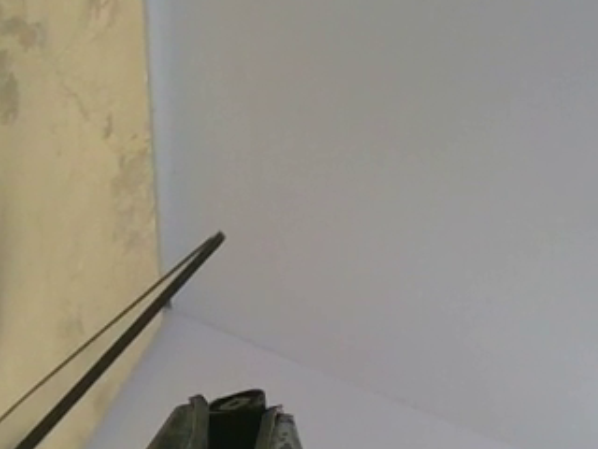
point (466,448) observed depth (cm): 99
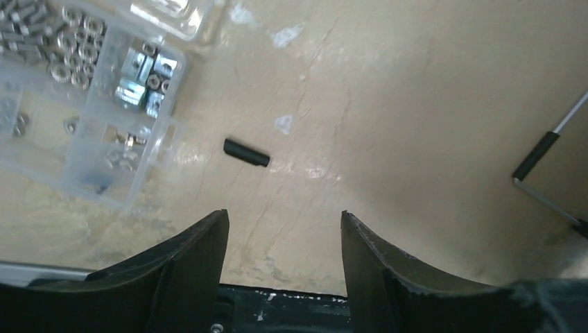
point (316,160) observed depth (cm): 27
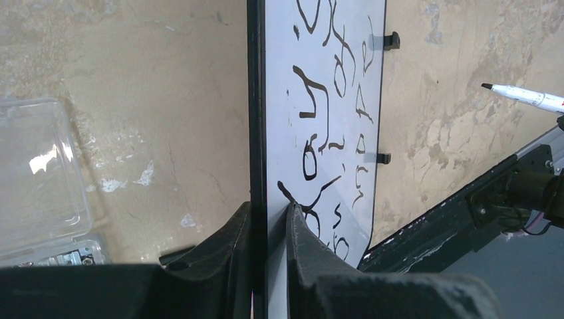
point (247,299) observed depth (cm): 10
